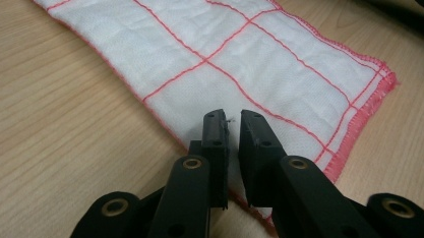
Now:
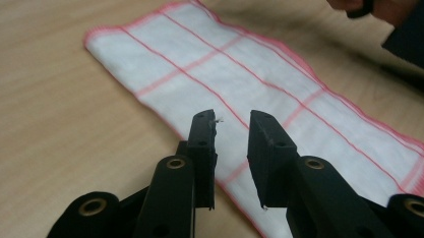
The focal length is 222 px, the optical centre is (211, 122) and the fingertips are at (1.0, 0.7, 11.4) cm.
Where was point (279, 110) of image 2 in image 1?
[221, 26]
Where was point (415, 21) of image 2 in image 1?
out of view
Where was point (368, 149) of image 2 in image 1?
[319, 64]
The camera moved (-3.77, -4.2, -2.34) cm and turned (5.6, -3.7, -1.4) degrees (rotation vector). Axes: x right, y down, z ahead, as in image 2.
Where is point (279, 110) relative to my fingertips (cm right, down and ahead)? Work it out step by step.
Match in image 1: (221, 26)
Lens distortion: small
Without the rotation = (221, 26) rotated by (-5.6, 3.7, 1.4) degrees = (237, 51)
Shift in y = 51 − 110 = -59 px
Pixels from centre = 51 − 122 = -71 px
Depth = (focal length × move down − pixels from centre × move ahead) ÷ shift = (222 × (-4.2) − (-71) × (-2.34)) ÷ (-59) = (-932.4 − 166.14) ÷ (-59) = -1098.54 ÷ (-59) = 18.6 cm
Right of the camera = (x − centre x) × depth ÷ focal length = (279 − 211) × 18.6 ÷ 222 = 5.7 cm
Down from the camera = (y − centre y) × depth ÷ focal length = (110 − 122) × 18.6 ÷ 222 = -1.0 cm
From the fingertips = (right, down, depth) − fingertips = (5.7, -1.0, 18.6) − (1.0, 0.7, 11.4) = (4.7, -1.7, 7.2) cm
Is that point where the fingertips would close? no
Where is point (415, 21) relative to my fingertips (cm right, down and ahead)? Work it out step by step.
Match in image 1: out of view, so can't triangulate
Depth ≈ 19.0 cm
Right of the camera ≈ 17.6 cm
Down from the camera ≈ -8.7 cm
From the fingertips = (right, down, depth) − fingertips = (17.6, -8.7, 19.0) − (1.0, 0.7, 11.4) = (16.6, -9.4, 7.6) cm
Is that point where the fingertips would close? no
